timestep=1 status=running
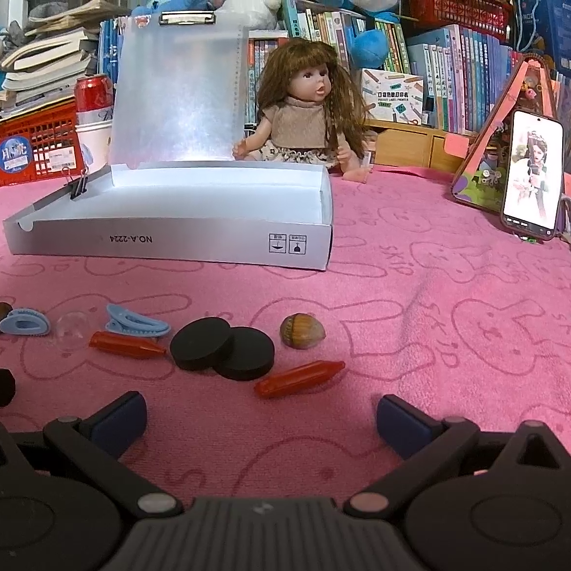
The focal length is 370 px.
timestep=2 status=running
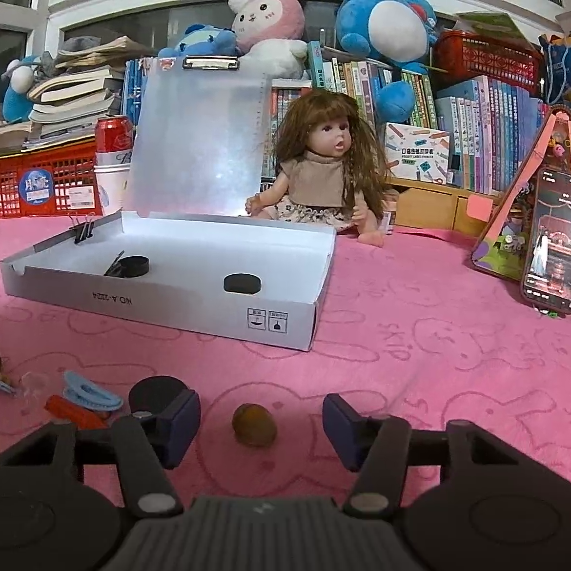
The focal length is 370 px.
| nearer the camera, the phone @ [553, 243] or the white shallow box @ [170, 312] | white shallow box |
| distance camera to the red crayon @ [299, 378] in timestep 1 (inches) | 6.5 |
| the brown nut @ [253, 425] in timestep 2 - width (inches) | 0.8 |
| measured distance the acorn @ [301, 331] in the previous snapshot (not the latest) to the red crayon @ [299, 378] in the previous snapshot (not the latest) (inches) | 1.2 |
